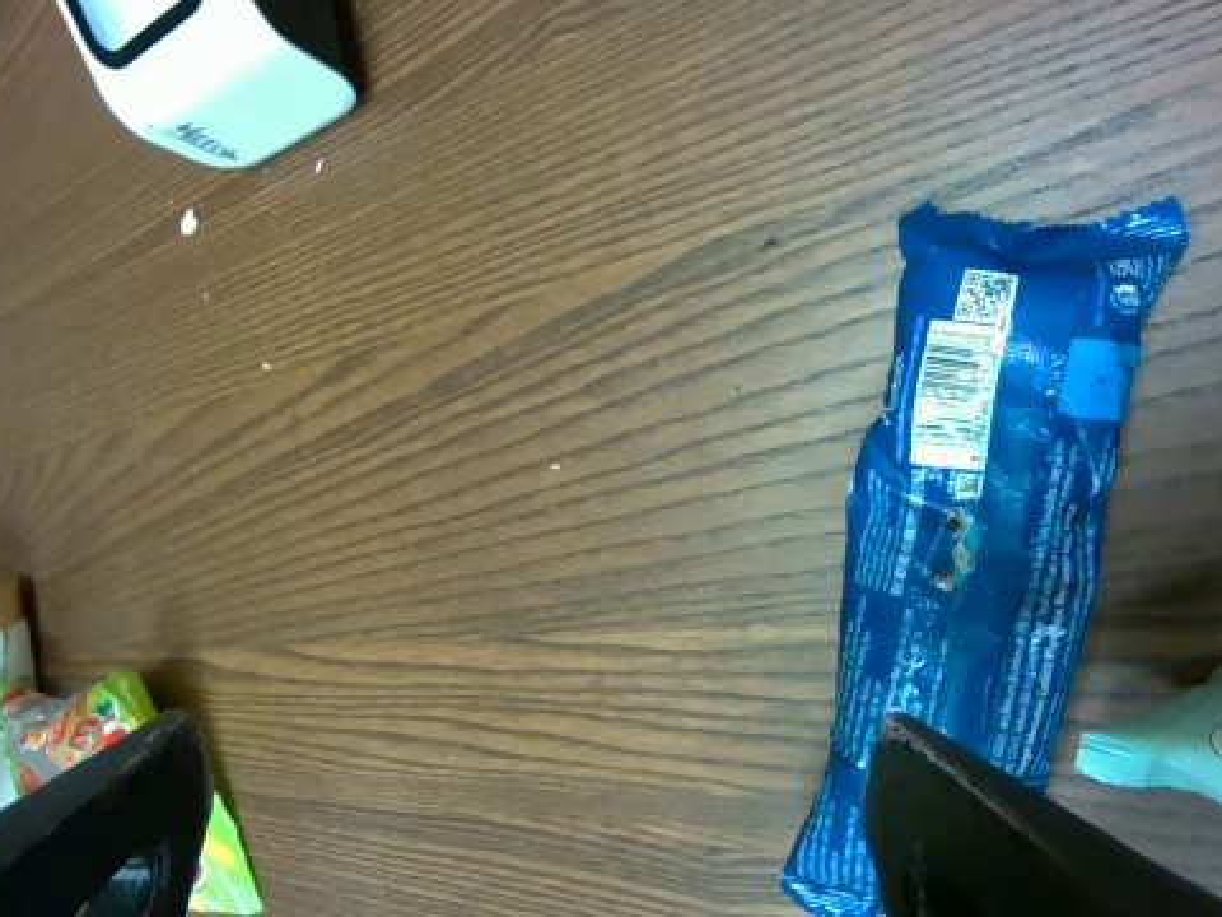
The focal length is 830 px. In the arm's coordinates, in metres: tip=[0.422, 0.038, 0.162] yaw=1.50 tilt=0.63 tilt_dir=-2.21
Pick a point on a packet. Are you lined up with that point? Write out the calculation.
Packet: at (1024, 301)
Going straight down, the gripper lands at: (845, 526)
Gap right in the picture ≈ 0.042 m
Gap up in the picture ≈ 0.061 m
Picture right, in the arm's axes = (cos(yaw), sin(yaw)) = (cos(1.50), sin(1.50)) = (0.071, 0.997)
Picture up, in the arm's axes = (-sin(yaw), cos(yaw)) = (-0.997, 0.071)
Move = gap right × picture right + gap up × picture up = 0.042 × (0.071, 0.997) + 0.061 × (-0.997, 0.071) = (-0.058, 0.046) m
Target = tip + move = (0.422, 0.038) + (-0.058, 0.046) = (0.364, 0.084) m
Length of the move = √((-0.058)² + 0.046²) = 0.074 m
Lined up (within 0.02 m)? 0.074 ≥ 0.02, so no
